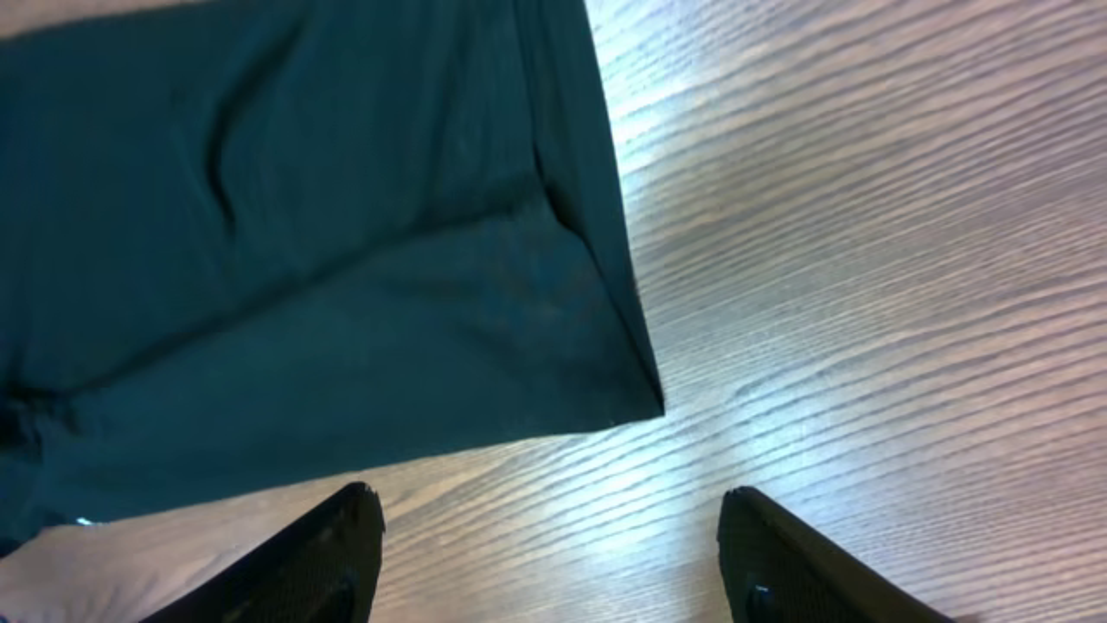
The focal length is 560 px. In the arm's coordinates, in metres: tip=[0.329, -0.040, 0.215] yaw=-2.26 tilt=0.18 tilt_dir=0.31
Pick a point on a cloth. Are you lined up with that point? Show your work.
Cloth: at (317, 277)
Going straight down, the gripper lands at: (613, 240)
Offset right in the image ~ -0.178 m
Offset up in the image ~ -0.029 m
Image right, in the arm's axes = (cos(yaw), sin(yaw)) = (cos(-2.26), sin(-2.26)) = (-0.636, -0.772)
Image up, in the arm's axes = (-sin(yaw), cos(yaw)) = (0.772, -0.636)
Move = offset right * image right + offset up * image up = -0.178 * (-0.636, -0.772) + (-0.029) * (0.772, -0.636) = (0.091, 0.156) m
New position = tip + move = (0.329, -0.040) + (0.091, 0.156) = (0.420, 0.116) m
Distance to move = sqrt(0.091**2 + 0.156**2) = 0.181 m
Lined up (within 0.02 m)? 0.181 >= 0.02, so no
